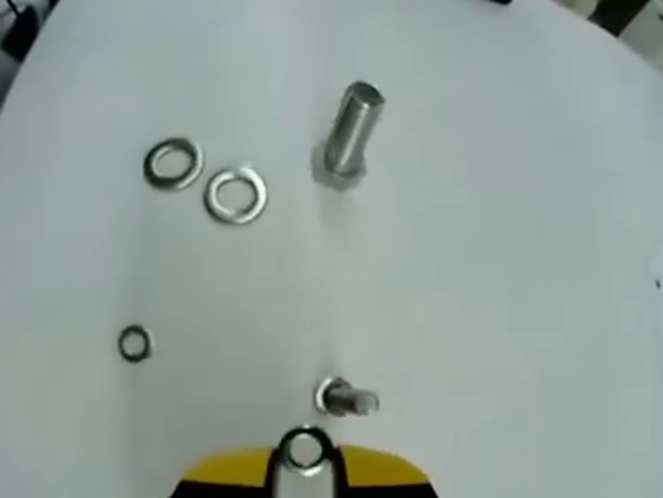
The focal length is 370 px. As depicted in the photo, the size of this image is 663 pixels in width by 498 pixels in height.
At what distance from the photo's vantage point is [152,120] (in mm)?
207

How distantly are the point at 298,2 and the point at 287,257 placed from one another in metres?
0.235

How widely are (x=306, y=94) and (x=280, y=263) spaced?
0.394ft

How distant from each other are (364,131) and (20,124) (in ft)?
0.793

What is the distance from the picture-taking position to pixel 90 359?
155 mm

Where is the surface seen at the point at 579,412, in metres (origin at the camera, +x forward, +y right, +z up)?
(0.202, 0.179, -0.108)

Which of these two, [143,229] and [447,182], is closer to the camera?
[143,229]

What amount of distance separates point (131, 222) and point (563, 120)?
37.4 centimetres

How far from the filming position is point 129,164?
19.5 cm

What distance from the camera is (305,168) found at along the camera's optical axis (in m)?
0.215

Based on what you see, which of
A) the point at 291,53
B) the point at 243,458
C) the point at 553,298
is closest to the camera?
the point at 243,458

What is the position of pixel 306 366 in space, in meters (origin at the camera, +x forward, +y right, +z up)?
(0.177, -0.012, -0.058)

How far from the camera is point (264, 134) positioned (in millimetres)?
218

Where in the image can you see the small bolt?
(345, 396)

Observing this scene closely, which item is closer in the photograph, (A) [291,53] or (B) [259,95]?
(B) [259,95]

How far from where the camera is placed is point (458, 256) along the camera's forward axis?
0.216 m

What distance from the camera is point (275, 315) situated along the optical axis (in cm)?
18.3

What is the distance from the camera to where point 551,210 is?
25.0 cm
